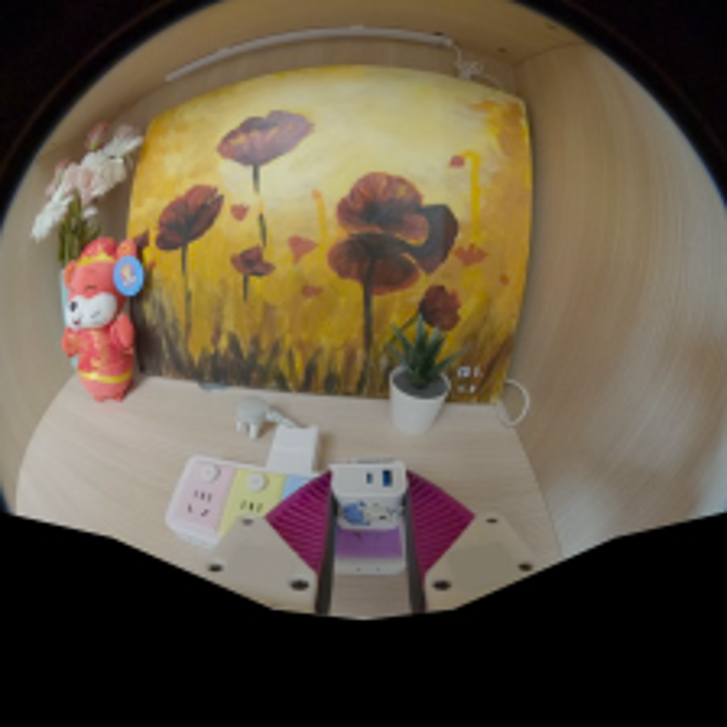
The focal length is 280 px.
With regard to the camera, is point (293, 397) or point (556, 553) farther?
point (293, 397)

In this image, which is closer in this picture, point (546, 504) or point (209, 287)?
point (546, 504)

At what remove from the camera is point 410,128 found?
20.4 cm

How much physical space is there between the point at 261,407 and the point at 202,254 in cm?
18.1

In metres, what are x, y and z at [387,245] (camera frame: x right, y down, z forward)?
(0.023, -0.113, 0.257)

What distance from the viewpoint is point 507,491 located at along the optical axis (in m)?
0.229

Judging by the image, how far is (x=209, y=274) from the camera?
0.886 feet

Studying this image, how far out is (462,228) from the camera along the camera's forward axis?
24.7 cm

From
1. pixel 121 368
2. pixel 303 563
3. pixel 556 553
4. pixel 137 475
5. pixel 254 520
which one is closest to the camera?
pixel 303 563

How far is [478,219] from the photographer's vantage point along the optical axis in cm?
24.1

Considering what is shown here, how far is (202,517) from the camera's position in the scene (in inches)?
6.26

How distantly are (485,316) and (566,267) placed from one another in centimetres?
10.6

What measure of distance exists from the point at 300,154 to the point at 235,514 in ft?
1.054

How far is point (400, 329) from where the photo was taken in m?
0.290

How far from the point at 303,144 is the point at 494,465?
14.93 inches

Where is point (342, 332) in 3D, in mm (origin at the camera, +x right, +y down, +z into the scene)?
(-22, -31, 293)

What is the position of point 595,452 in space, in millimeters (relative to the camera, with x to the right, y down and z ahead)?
(183, 72, 158)

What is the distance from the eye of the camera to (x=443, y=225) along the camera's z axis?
0.246 metres

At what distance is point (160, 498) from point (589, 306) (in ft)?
1.376

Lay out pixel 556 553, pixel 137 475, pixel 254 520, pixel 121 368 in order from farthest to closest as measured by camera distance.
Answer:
pixel 121 368 → pixel 137 475 → pixel 556 553 → pixel 254 520

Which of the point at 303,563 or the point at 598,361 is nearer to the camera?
the point at 303,563

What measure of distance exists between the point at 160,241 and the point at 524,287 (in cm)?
42.7

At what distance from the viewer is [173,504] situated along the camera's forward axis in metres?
0.161
